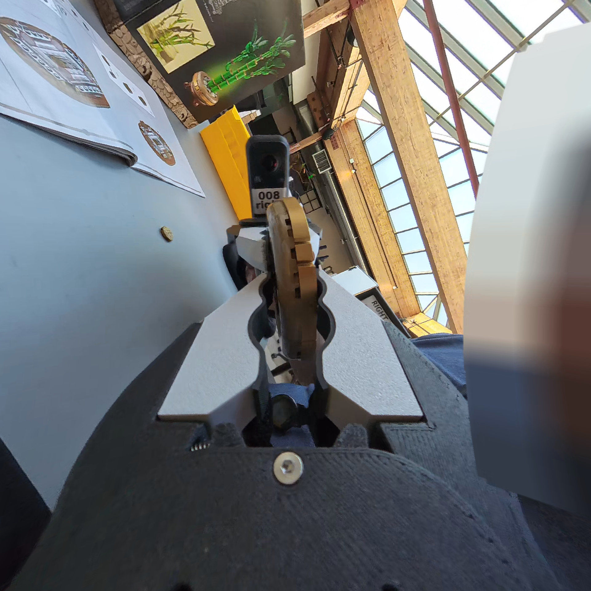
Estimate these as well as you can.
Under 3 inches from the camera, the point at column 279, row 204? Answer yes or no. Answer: No
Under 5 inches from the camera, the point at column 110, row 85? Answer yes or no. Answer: No
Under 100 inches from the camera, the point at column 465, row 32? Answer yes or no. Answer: No
